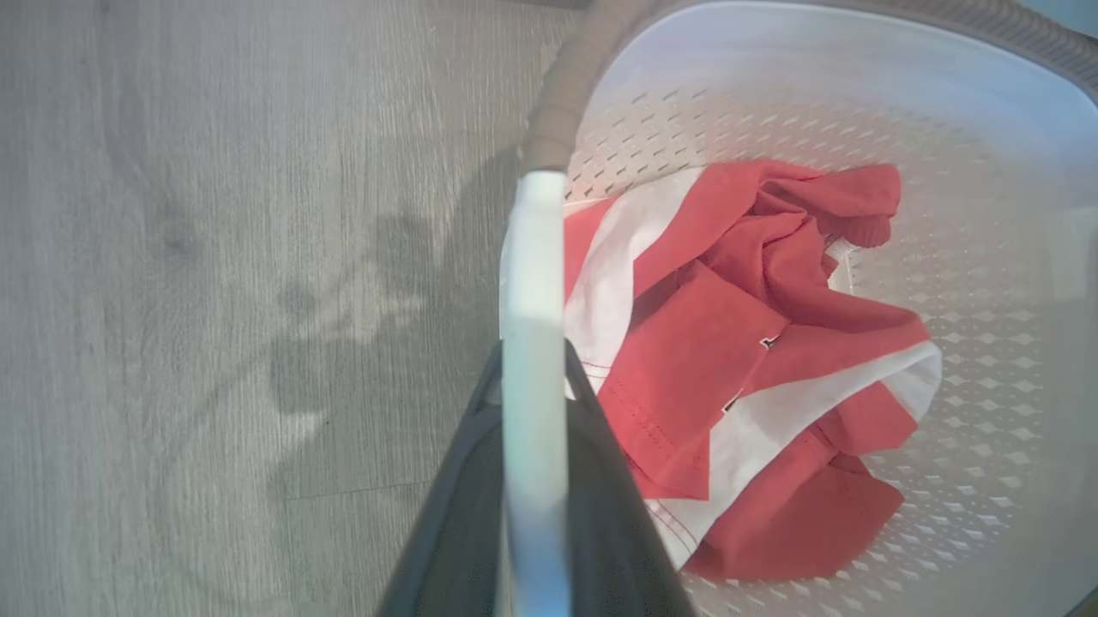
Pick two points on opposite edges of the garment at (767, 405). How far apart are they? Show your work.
Actual span ≈ 19.9 cm
Edges: (710, 165), (808, 575)
Apparent span = √((808 - 710)² + (575 - 165)²) = 422 px
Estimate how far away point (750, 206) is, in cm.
20.5
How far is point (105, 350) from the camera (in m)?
0.236
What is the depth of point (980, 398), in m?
0.216
